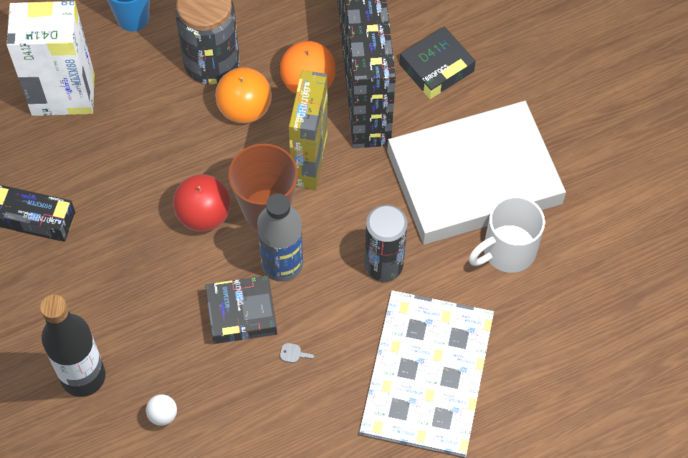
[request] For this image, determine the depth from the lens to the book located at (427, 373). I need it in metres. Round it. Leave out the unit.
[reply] 2.0
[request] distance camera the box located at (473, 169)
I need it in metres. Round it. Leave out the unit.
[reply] 2.1
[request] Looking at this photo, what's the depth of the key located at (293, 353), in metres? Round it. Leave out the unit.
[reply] 2.0
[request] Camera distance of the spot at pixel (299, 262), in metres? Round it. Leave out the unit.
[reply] 2.0
